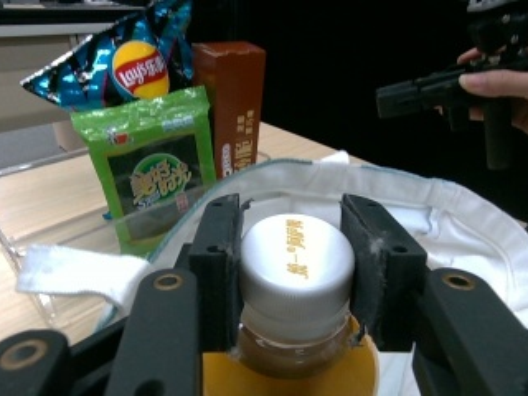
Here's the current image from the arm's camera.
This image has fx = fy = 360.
- Which way should the camera pan to push the green snack pack out of the frame as quickly as possible: left or right?
- right
- Drawing a vertical divider line midway between the white cap at [297, 254] and the green snack pack, which side of it is the green snack pack on, left or right?
- left
- If the white cap at [297, 254] and the green snack pack swapped places, would the white cap at [297, 254] look smaller to the camera afterward?
- yes
- If a banner gradually covered the image from the top down, which of the green snack pack or the white cap at [297, 254] would be hidden first?
- the green snack pack
